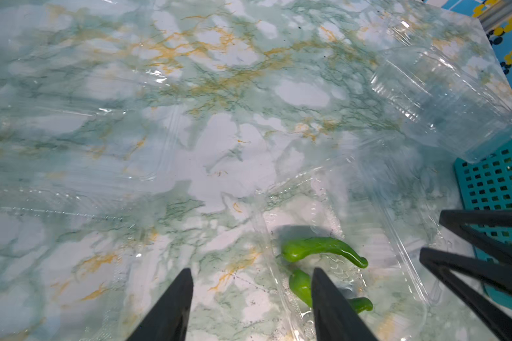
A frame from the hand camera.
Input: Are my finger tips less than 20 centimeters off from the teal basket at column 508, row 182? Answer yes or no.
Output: no
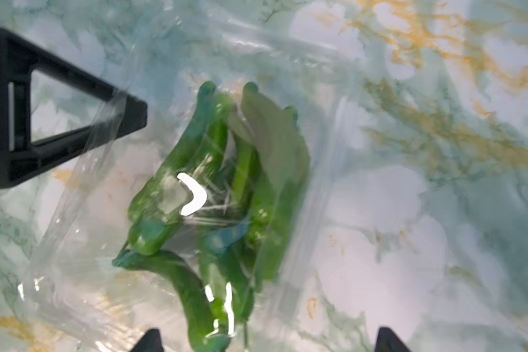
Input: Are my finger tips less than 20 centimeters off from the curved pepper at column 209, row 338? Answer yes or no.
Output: yes
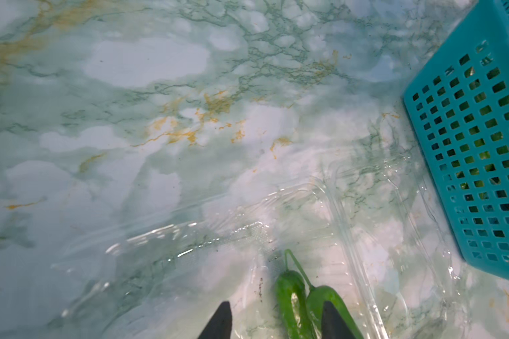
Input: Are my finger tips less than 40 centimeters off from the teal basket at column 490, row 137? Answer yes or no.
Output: yes
